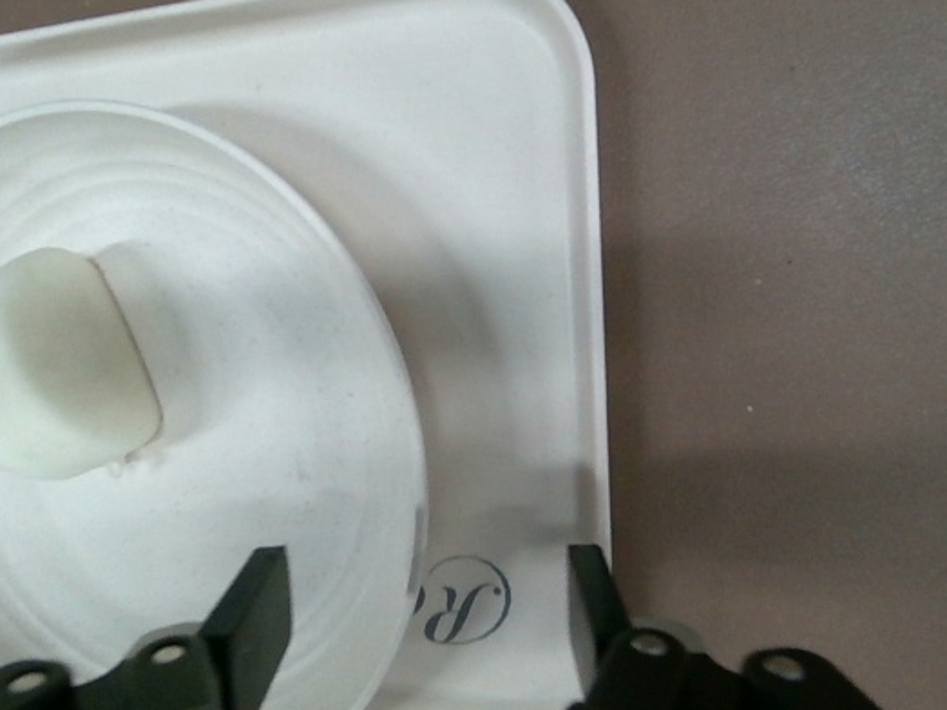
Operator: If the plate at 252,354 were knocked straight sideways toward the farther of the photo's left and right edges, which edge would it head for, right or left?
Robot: right
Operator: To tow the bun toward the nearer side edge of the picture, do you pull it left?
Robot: yes
